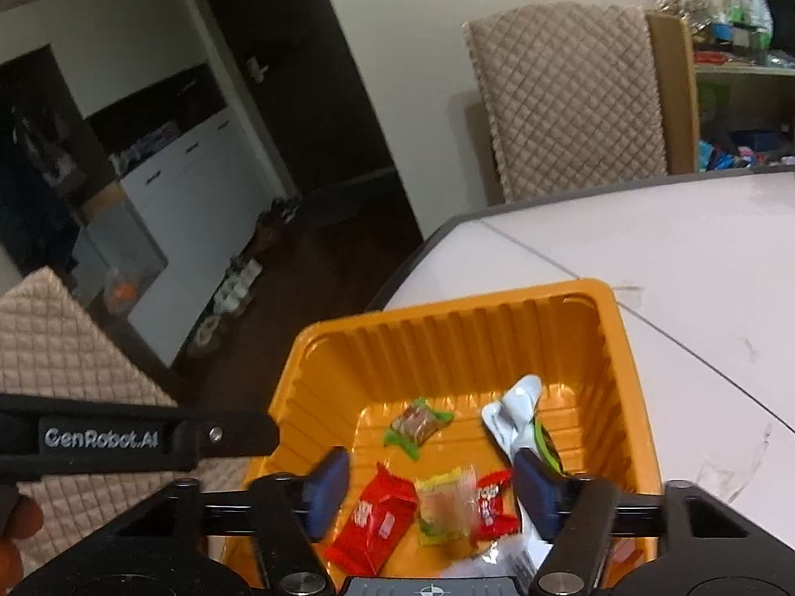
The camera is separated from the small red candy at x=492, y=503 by 23 centimetres.
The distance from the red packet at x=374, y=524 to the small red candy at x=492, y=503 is 7 centimetres.
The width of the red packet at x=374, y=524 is 3 centimetres.
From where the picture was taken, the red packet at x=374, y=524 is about 23 centimetres away.
